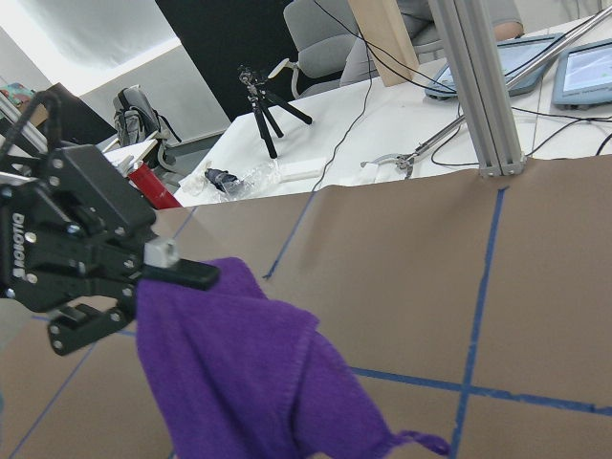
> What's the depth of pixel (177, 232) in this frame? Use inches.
Approximately 46.1 inches.
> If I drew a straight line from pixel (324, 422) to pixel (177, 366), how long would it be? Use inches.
Looks like 3.7 inches.
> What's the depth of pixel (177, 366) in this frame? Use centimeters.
Close to 26.7 centimeters.
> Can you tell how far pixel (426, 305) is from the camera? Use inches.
Its depth is about 24.8 inches.
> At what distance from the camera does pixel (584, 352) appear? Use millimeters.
Roughly 486 millimeters from the viewpoint.
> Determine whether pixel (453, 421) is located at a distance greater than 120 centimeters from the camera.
No
